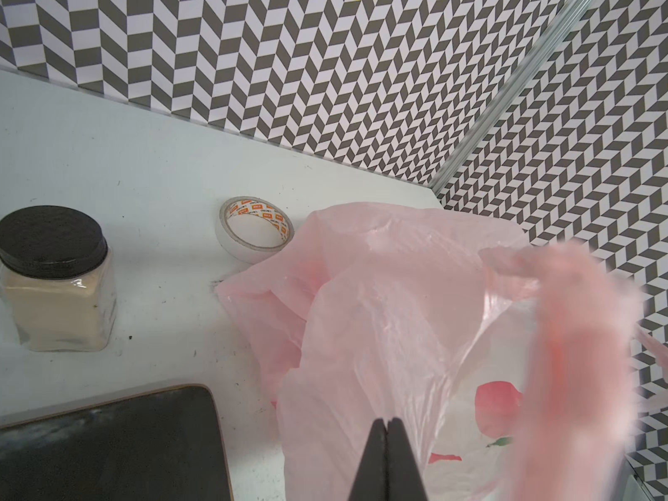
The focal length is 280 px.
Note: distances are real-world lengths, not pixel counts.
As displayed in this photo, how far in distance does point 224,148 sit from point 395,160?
0.409 m

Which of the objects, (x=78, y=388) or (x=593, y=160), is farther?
(x=593, y=160)

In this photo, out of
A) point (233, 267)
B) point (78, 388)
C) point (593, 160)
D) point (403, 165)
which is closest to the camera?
point (78, 388)

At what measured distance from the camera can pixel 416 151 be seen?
71.3cm

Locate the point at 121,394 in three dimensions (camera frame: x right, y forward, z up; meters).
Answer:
(-0.165, 0.242, -0.108)

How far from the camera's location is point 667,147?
43.4cm

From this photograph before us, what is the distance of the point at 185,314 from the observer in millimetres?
301

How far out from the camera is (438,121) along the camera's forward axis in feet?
2.184

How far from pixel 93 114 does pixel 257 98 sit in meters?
0.215

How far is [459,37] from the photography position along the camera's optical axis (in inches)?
21.05

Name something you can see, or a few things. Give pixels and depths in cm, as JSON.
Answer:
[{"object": "black square tray", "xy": [79, 446], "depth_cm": 20.3}, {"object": "black-lidded jar", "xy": [52, 277], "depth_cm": 18.9}, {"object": "tape roll", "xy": [254, 227], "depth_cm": 40.9}]

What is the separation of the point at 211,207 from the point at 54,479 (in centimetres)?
27.9

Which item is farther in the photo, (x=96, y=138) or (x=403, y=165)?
(x=403, y=165)

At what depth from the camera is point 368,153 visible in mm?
668

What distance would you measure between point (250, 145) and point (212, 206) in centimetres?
15.6

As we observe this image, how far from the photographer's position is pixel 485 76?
61.5cm

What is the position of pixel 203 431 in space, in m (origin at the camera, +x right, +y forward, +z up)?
(-0.102, 0.232, -0.136)

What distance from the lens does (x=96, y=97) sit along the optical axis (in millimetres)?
426
